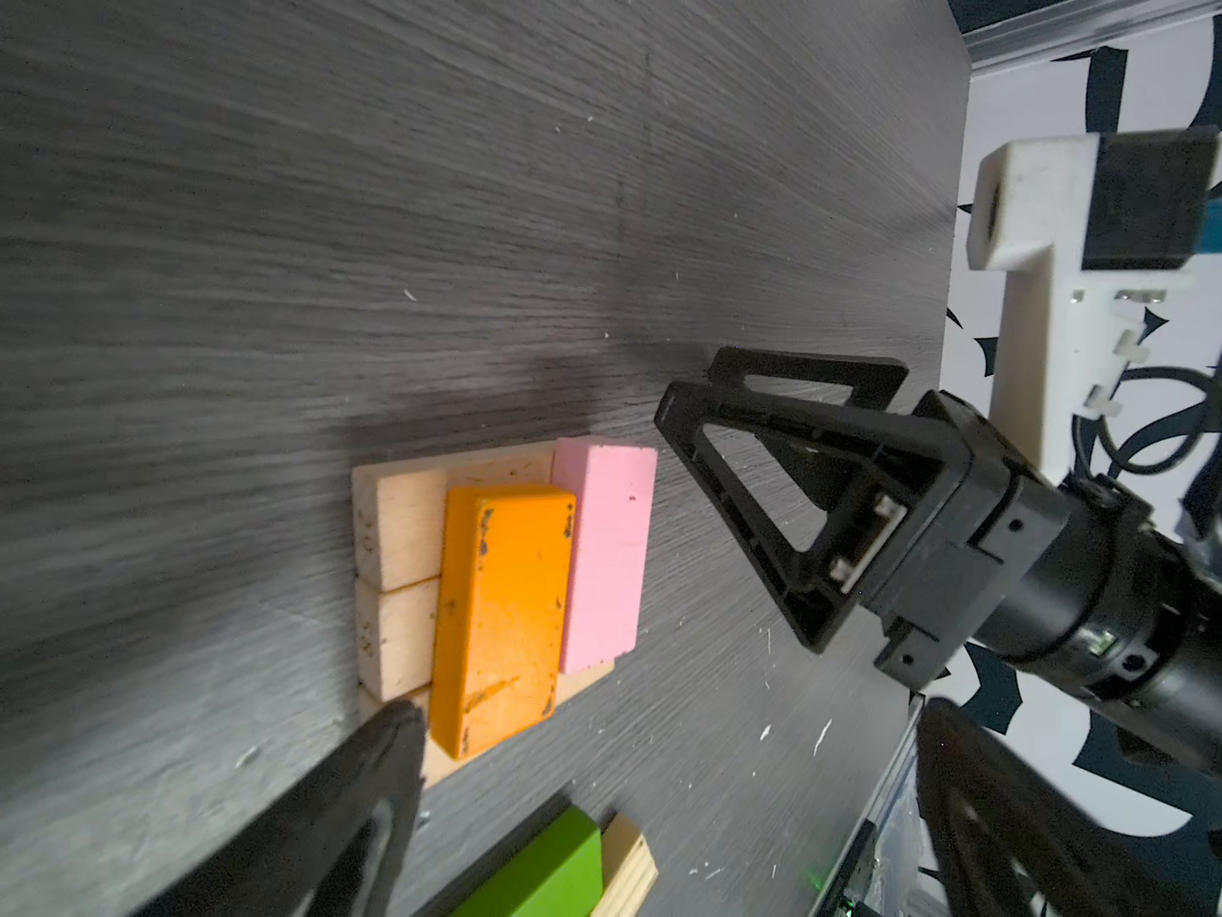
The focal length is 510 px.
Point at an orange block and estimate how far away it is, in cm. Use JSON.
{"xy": [510, 526], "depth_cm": 12.1}
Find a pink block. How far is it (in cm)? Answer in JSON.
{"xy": [607, 469], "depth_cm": 14.4}
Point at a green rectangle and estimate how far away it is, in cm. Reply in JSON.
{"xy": [551, 880], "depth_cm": 16.3}
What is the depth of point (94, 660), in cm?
9.0
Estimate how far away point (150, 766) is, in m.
0.10
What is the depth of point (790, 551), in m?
0.15
